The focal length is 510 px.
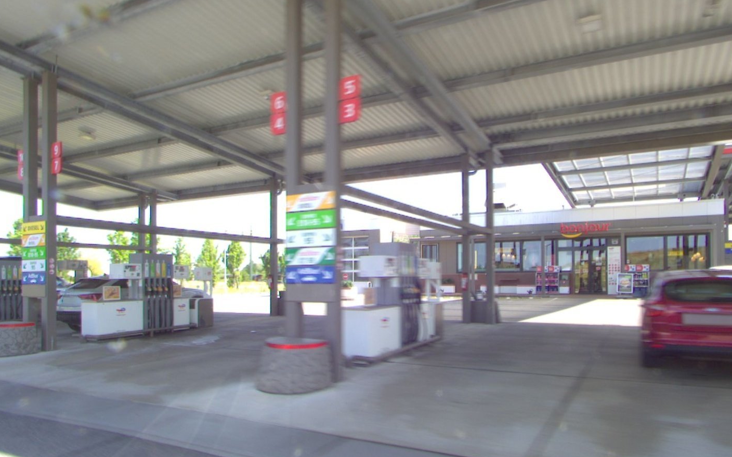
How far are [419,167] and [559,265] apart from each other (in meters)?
13.8

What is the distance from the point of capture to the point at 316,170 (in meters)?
18.4

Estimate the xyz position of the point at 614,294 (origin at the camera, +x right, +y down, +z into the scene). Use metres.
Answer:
(12.57, 3.19, 25.47)

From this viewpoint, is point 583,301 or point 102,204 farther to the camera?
point 102,204

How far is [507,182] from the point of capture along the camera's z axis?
3093cm

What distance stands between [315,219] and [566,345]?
6143mm

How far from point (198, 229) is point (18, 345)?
527cm

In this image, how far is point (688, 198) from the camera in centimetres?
2438

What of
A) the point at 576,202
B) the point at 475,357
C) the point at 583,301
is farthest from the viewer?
the point at 576,202

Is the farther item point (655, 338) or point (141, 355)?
point (141, 355)

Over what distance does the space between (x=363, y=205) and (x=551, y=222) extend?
810 inches

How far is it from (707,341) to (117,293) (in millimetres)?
11957

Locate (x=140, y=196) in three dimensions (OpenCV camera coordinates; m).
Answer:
(-9.41, -1.27, 21.59)

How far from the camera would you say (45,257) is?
1056 centimetres

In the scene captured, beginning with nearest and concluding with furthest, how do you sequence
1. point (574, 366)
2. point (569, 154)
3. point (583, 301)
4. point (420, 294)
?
point (574, 366)
point (420, 294)
point (569, 154)
point (583, 301)

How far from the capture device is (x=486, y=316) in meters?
14.4

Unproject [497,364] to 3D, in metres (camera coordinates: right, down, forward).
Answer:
(2.20, 2.17, 8.32)

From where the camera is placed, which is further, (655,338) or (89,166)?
(89,166)

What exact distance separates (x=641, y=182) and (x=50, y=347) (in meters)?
25.6

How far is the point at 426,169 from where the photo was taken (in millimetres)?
16768

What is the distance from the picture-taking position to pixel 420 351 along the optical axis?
9.68 m

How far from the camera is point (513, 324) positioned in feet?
45.8

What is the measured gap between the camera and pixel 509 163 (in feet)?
50.6
